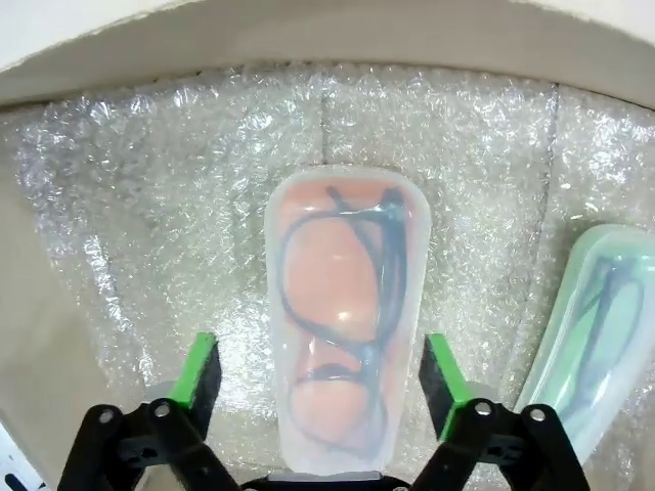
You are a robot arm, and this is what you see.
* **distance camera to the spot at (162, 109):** 14.9 centimeters.
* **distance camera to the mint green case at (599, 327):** 13.7 centimeters.
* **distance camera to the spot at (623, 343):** 13.2 centimeters.
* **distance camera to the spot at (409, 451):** 20.8 centimeters.
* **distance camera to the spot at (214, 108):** 14.5 centimeters.
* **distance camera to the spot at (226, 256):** 17.5 centimeters.
